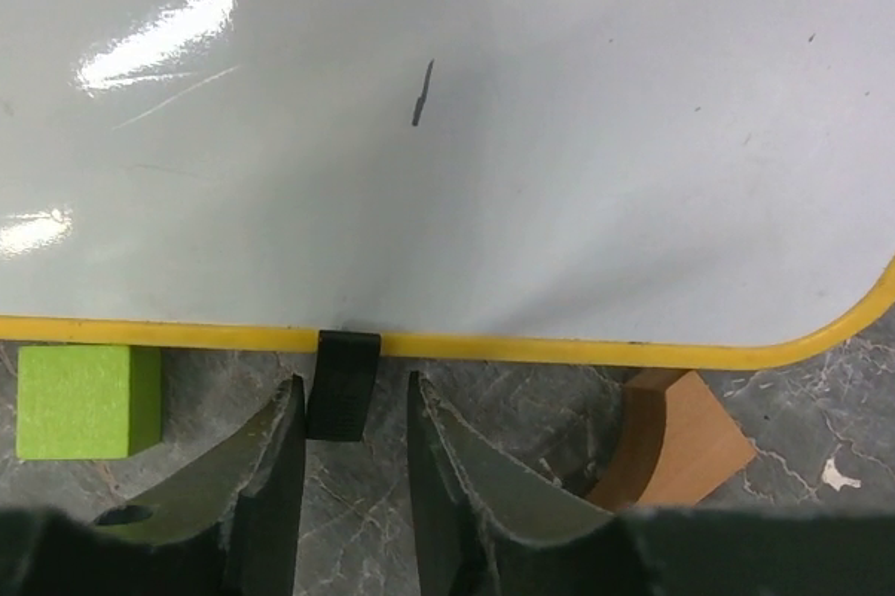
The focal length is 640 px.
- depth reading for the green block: 140 millimeters
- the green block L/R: left
